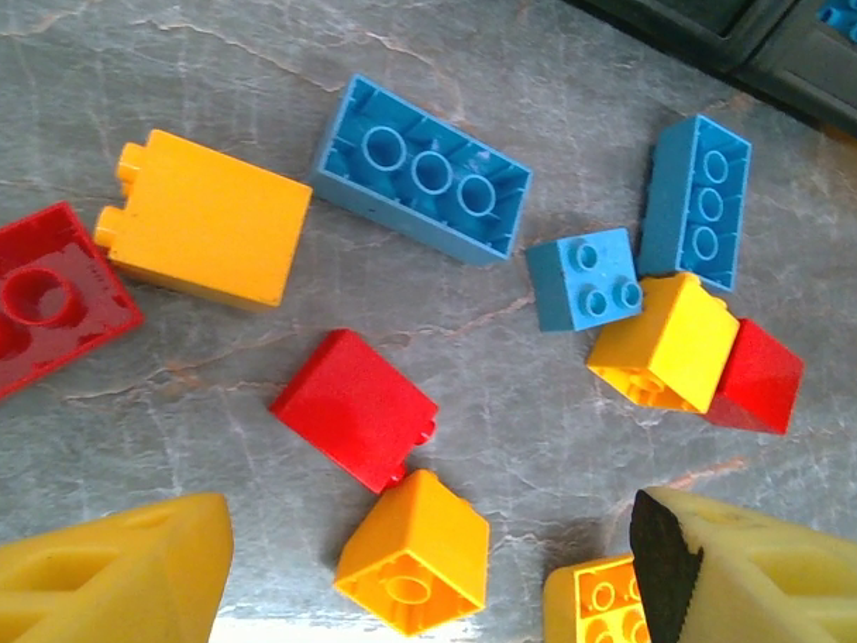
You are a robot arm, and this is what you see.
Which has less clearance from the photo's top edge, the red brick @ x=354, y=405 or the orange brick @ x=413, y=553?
the red brick

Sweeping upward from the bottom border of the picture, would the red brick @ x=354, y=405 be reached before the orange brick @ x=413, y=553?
no

